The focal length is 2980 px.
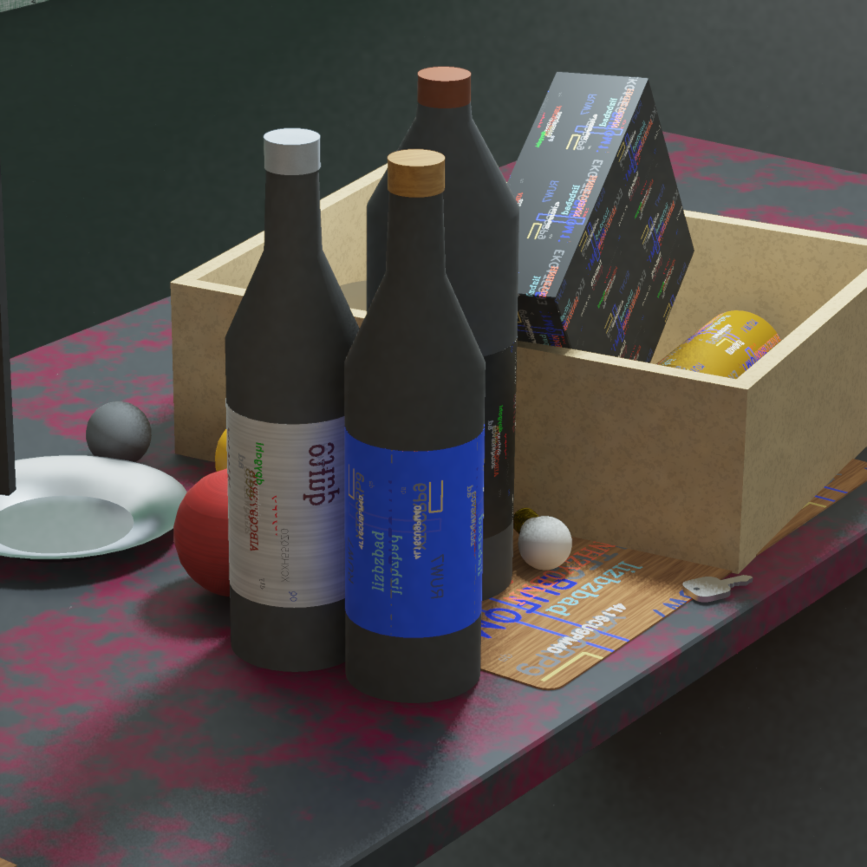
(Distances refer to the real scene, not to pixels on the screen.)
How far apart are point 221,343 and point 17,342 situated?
227.1cm

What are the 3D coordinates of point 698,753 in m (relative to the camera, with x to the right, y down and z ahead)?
(0.271, 0.328, 3.052)

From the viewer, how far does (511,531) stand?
1775mm

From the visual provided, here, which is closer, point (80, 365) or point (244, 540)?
point (244, 540)

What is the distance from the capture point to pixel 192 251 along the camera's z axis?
4519mm

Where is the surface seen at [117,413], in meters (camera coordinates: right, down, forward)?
(-0.205, -0.013, 1.930)

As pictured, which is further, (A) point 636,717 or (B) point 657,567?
(B) point 657,567

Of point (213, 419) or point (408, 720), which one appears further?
point (213, 419)

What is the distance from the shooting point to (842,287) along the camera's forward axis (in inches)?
79.80

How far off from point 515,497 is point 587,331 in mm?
113

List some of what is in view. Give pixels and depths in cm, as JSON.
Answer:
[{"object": "ball", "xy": [119, 432], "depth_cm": 192.5}, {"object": "bulb", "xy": [542, 539], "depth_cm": 178.5}]

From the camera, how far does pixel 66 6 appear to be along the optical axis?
19.409ft

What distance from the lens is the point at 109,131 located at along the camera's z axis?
5.111 m

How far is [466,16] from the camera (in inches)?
230.91

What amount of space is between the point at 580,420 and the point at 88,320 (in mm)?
2490

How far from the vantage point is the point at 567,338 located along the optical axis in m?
1.813

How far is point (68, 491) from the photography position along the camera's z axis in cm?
189.9

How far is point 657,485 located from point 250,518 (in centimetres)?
28.7
